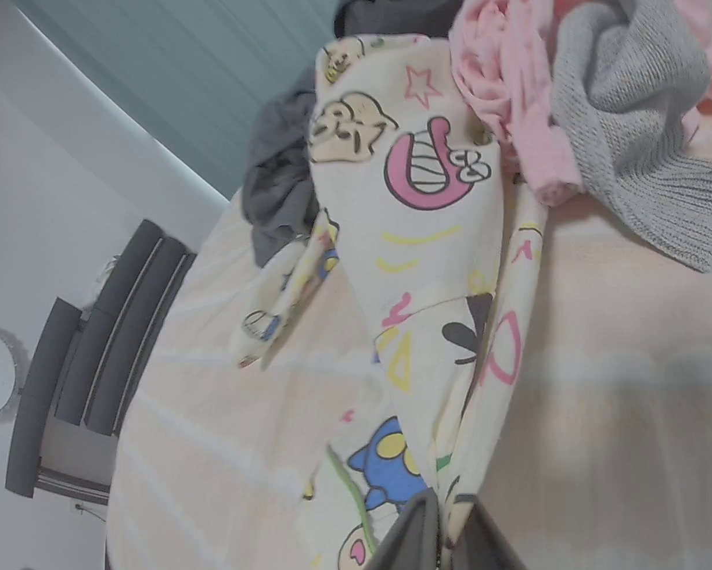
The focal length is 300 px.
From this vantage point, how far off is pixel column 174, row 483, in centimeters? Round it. Its depth is about 24 centimeters.
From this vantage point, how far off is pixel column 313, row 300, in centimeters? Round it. Its depth is about 23 centimeters.
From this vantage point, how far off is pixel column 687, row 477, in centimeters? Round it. Its depth is about 5 centimeters.
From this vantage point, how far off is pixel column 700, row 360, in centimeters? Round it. Its depth is about 6 centimeters.
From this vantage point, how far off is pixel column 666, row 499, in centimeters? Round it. Its depth is about 5 centimeters.
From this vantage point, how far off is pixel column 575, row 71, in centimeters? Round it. Its depth is about 9 centimeters.
